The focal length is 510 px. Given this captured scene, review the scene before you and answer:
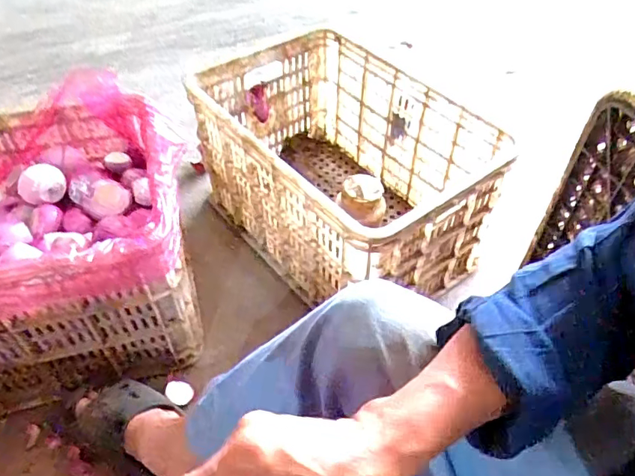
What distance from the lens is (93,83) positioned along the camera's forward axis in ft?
2.684

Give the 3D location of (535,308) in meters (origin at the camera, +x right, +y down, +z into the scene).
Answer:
(0.145, 0.047, 0.330)

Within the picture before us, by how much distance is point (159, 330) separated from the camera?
77.7 cm

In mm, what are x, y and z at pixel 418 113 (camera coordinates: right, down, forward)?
(195, -241, 975)

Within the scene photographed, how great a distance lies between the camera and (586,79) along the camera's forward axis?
19.52 inches

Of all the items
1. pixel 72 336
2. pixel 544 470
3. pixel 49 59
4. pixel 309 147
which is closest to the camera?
pixel 544 470

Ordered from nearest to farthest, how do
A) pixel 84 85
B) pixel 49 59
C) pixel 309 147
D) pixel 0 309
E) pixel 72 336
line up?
pixel 0 309
pixel 72 336
pixel 84 85
pixel 309 147
pixel 49 59

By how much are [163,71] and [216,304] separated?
78.5 cm

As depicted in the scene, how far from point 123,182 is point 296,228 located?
0.293m

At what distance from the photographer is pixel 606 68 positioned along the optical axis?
461mm

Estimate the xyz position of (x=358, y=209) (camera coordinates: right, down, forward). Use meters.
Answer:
(0.069, -0.047, 0.856)

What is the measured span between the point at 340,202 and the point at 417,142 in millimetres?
266

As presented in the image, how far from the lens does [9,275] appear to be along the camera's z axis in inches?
23.82

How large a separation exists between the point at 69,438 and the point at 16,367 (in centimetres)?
12.6

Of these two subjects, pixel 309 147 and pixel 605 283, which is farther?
pixel 309 147

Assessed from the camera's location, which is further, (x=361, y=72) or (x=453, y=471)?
(x=361, y=72)

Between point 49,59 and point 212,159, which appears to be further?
point 49,59

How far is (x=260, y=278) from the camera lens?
100.5 cm

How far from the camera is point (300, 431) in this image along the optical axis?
0.969 feet

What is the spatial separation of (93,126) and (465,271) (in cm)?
71.5

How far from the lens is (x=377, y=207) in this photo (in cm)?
86.2

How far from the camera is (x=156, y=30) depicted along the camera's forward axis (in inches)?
72.60

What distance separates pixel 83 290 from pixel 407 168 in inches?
26.95
